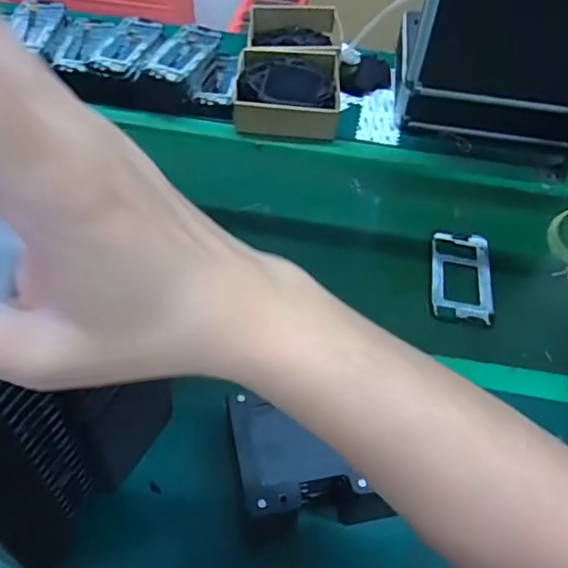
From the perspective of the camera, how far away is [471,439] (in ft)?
0.727

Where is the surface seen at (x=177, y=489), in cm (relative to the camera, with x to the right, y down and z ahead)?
(-9.6, 18.6, 50.0)

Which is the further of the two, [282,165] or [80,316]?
[282,165]

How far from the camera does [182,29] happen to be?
3.128 ft

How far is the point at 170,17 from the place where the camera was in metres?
2.068

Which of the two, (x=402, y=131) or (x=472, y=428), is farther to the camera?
(x=402, y=131)

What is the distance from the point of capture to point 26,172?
0.446 feet

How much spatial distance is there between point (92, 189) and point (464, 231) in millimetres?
733

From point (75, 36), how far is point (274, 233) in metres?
0.513

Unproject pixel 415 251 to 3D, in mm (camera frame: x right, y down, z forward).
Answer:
(178, -45, 748)

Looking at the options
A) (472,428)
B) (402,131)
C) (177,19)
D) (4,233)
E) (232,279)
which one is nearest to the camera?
(4,233)

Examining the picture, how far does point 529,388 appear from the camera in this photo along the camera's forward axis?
60.6cm

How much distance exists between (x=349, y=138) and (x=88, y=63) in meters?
0.439

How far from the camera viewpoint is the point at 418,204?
823mm

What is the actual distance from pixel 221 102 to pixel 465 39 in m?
0.383

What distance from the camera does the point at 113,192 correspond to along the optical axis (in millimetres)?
154

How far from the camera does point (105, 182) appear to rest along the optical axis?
151 mm

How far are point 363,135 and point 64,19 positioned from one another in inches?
22.47

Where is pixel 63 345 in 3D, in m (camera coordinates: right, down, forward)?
(-0.065, 0.018, 0.164)

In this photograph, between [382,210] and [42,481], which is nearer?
[42,481]

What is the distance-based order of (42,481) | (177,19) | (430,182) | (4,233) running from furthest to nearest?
(177,19) > (430,182) > (42,481) > (4,233)

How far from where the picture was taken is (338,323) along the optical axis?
0.712ft

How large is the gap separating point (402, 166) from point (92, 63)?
52.7 cm
